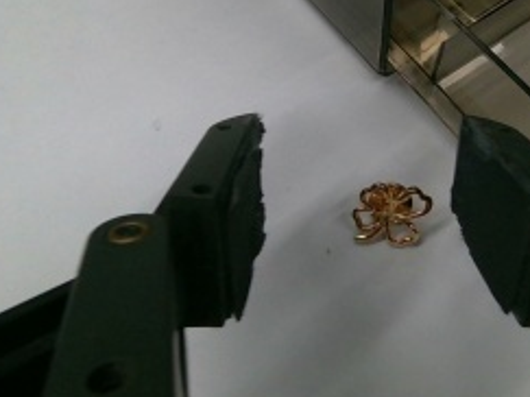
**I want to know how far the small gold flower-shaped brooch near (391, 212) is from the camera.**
11.5 centimeters, roughly.

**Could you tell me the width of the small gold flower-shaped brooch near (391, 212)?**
Something like 1.6 centimeters.

